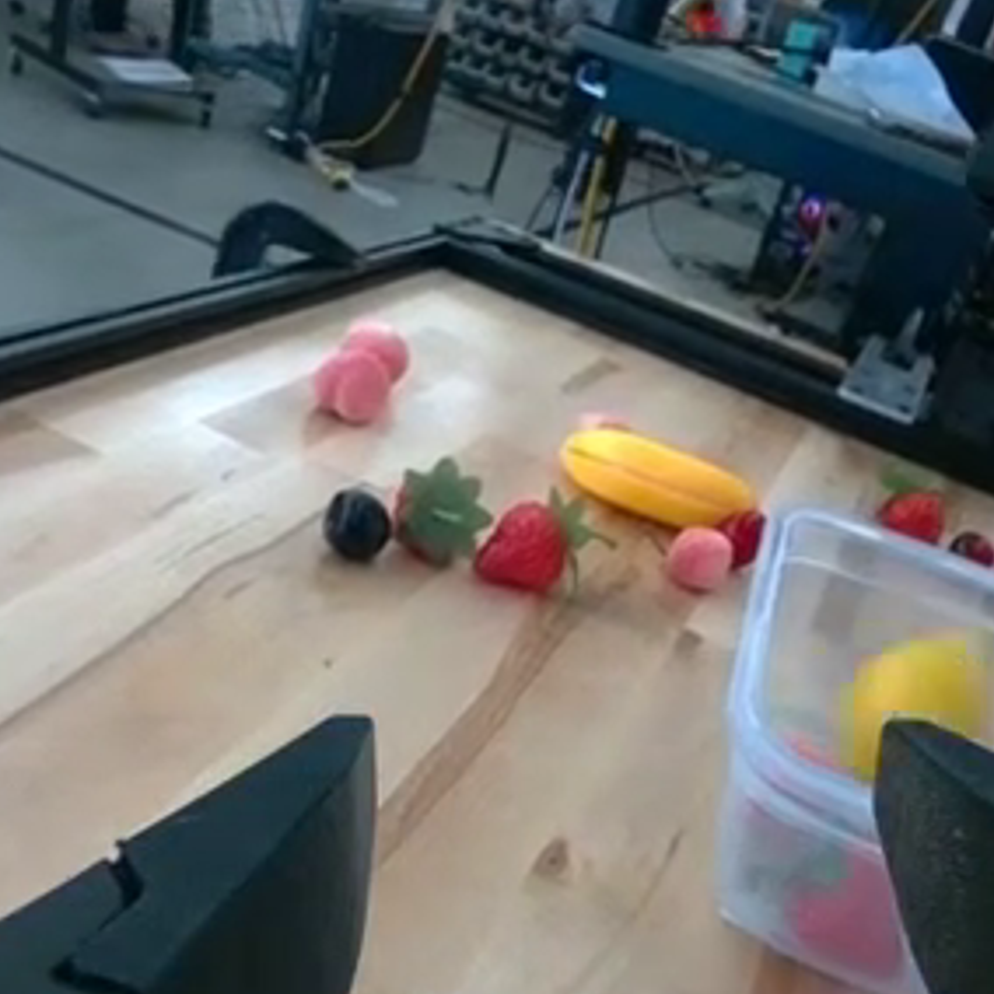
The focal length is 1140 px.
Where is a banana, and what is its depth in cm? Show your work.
Pixel: (631, 470)
Edges: (563, 444), (735, 513)
Size in pixels = √((735 − 563)² + (513 − 444)²) = 185 px
Real size ≈ 8.9 cm
Depth = focal length × real size ÷ size in pixels = 1140 × 8.9 ÷ 185 = 54.8 cm
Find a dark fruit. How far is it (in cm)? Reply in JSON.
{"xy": [358, 523], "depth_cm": 43.4}
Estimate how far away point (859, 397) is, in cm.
78.1
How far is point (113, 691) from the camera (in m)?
0.340
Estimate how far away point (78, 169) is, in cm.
313.8
